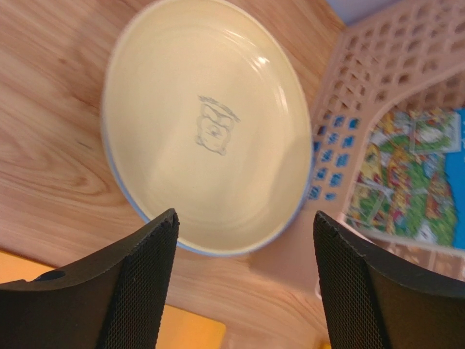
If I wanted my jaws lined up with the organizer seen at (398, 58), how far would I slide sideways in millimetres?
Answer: right: 146 mm
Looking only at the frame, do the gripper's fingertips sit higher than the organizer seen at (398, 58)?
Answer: no
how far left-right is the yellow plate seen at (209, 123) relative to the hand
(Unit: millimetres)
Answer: left: 34 mm
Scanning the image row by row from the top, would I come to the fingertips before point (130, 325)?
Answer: yes
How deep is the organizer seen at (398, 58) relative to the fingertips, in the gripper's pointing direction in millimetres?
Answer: 202 mm
